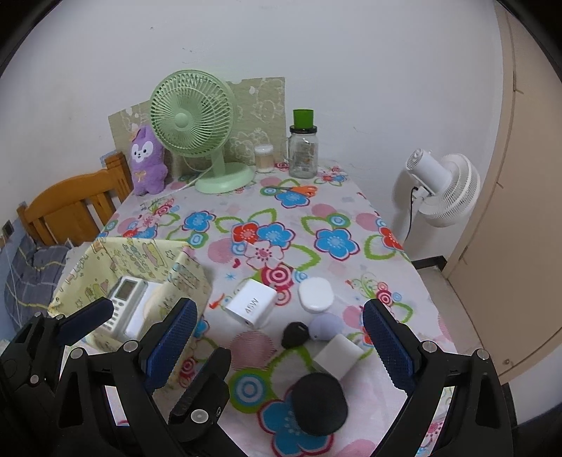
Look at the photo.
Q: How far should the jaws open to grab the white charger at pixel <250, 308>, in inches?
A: 2.0 inches.
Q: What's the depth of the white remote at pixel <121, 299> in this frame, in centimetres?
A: 25.9 centimetres.
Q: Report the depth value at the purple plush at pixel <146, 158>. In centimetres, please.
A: 51.5 centimetres.
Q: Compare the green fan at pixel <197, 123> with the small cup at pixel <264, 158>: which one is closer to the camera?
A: The green fan.
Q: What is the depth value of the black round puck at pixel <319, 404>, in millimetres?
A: 166 millimetres.
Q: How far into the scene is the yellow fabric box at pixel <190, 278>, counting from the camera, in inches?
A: 9.5 inches.
